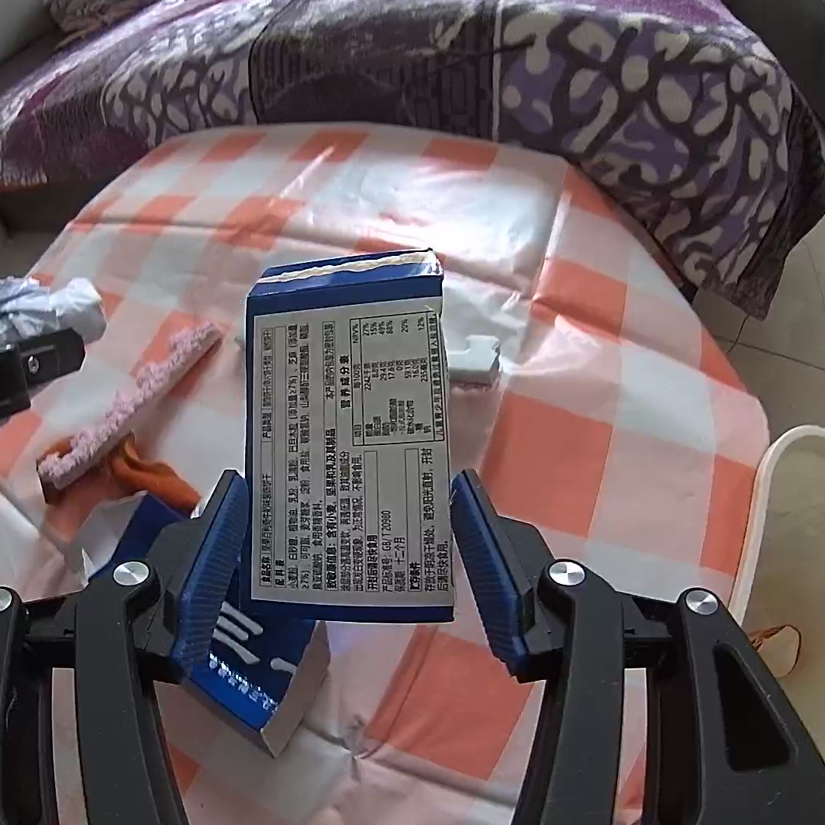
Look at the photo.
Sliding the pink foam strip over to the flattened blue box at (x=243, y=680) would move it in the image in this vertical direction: down.
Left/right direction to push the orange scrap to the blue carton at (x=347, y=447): right.
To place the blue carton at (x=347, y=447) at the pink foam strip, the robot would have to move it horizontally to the left in the image.
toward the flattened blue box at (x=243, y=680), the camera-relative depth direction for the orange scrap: closer
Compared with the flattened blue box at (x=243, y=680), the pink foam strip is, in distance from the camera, farther.
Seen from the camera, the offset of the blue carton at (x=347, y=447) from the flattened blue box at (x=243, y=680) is 4 cm right, 10 cm up and 3 cm back.
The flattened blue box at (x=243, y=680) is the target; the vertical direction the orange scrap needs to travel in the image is down.
